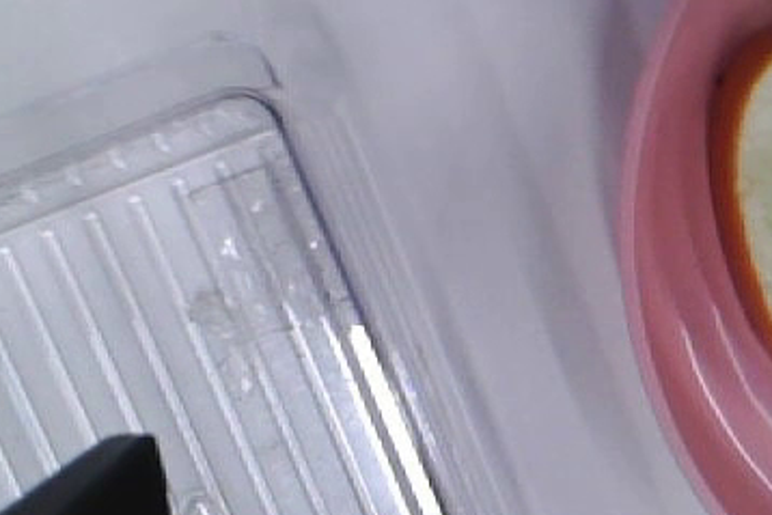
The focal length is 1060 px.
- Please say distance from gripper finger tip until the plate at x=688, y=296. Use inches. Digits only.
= 5.1
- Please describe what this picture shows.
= The picture shows a clear, ridged plastic container and part of a pink, rounded dish holding something pale with an orange-brown edge, both on a whitish surface, with a dark object at the lower left corner.
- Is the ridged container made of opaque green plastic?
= No, it is clear and transparent.
